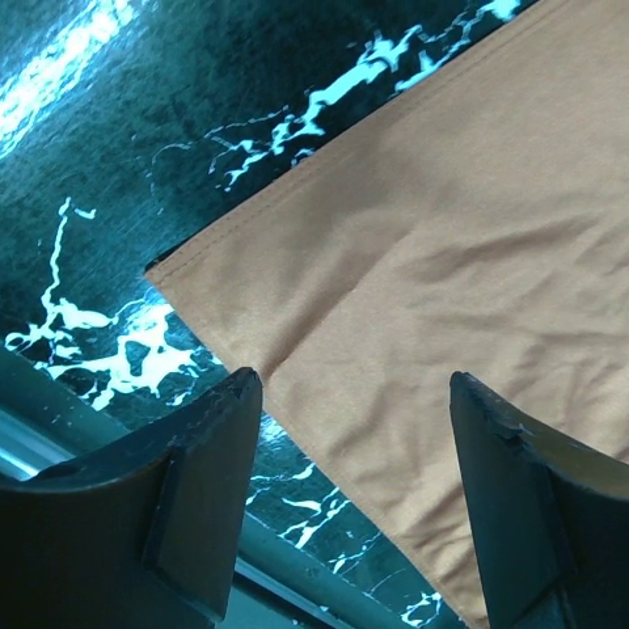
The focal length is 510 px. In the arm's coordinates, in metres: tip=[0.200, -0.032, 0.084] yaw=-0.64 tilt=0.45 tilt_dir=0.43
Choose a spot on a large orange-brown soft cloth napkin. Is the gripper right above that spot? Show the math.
Large orange-brown soft cloth napkin: at (551, 223)
Going straight down, the gripper lands at: (319, 283)
Gap right in the image: about 0.104 m
Gap up in the image: about 0.020 m
Image right, in the arm's axes = (cos(yaw), sin(yaw)) = (cos(-0.64), sin(-0.64)) = (0.802, -0.597)
Image up, in the arm's axes = (-sin(yaw), cos(yaw)) = (0.597, 0.802)
Move = gap right * image right + gap up * image up = 0.104 * (0.802, -0.597) + 0.020 * (0.597, 0.802) = (0.095, -0.046) m
New position = tip + move = (0.200, -0.032) + (0.095, -0.046) = (0.295, -0.078) m
Length of the move = sqrt(0.095^2 + (-0.046)^2) = 0.106 m
Lined up (within 0.02 m)? 0.106 >= 0.02, so no
